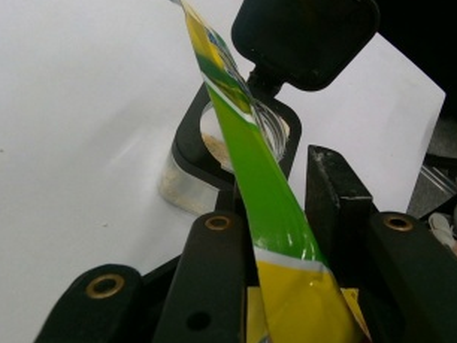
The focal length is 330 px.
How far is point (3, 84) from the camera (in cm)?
23.7
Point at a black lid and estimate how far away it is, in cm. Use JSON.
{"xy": [302, 30], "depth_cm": 19.0}
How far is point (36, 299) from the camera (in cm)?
19.8
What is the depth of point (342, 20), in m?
0.179
